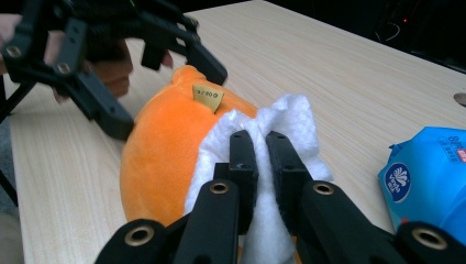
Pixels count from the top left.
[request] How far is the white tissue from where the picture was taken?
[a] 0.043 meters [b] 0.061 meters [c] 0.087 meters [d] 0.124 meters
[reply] d
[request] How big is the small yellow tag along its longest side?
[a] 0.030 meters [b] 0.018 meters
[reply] b
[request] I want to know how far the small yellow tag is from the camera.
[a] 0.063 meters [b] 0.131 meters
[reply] b
